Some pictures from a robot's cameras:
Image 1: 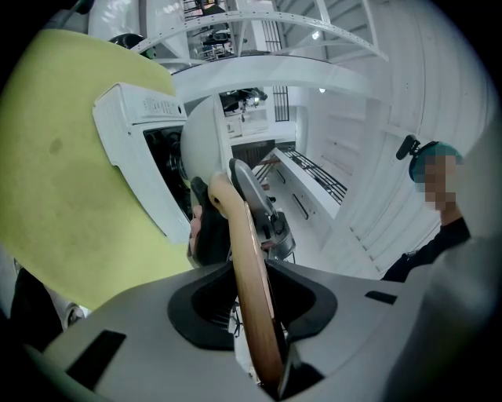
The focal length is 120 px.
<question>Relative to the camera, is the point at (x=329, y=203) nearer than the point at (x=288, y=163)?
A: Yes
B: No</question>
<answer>A</answer>
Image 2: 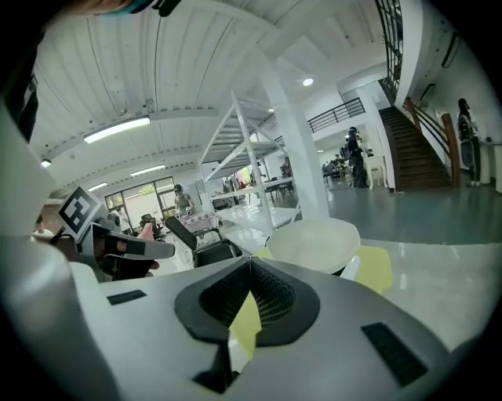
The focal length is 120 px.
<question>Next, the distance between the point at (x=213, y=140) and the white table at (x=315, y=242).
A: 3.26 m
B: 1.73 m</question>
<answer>B</answer>
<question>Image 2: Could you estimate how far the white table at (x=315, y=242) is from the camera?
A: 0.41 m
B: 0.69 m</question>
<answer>A</answer>
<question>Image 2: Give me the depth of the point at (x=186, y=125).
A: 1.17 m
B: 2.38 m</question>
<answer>B</answer>
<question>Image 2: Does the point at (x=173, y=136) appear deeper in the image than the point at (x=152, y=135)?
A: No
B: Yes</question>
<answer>B</answer>
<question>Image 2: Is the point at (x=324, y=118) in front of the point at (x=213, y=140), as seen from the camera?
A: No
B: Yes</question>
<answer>A</answer>
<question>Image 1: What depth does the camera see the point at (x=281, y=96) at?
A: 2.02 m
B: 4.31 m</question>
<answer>B</answer>
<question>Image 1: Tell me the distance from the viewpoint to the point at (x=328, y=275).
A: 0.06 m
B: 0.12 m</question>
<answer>A</answer>
